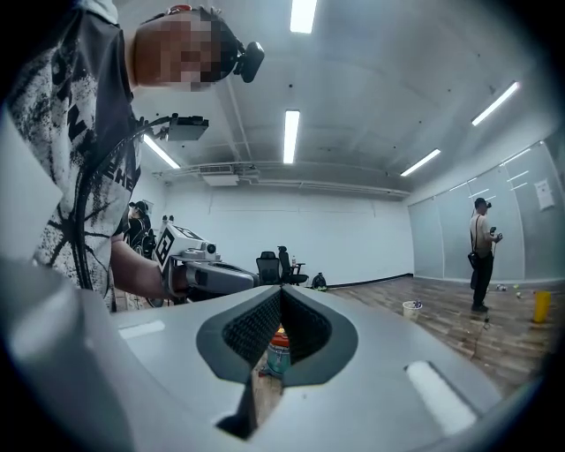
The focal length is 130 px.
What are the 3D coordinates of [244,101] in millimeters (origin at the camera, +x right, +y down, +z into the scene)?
(-754, -2362, 2021)

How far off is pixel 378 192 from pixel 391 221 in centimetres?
116.8

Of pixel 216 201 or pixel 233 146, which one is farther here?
pixel 216 201

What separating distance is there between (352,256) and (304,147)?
346.5cm

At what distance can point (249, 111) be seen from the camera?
2.26 m

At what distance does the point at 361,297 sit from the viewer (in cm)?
258.1

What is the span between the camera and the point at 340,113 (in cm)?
228.7

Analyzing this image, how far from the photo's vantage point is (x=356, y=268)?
11.875 ft

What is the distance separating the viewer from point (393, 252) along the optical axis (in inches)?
145.97

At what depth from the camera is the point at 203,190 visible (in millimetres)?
4073

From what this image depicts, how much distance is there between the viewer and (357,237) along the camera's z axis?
3.82 metres

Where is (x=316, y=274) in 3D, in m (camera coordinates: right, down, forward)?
(0.936, 1.518, 3.571)

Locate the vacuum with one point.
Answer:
(278,350)

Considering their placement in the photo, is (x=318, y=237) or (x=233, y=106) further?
(x=318, y=237)

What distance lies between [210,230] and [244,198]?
4.769 feet

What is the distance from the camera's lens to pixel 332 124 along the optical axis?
2.58 meters

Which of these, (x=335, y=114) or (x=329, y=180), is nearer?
(x=335, y=114)

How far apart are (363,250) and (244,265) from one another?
3.61m
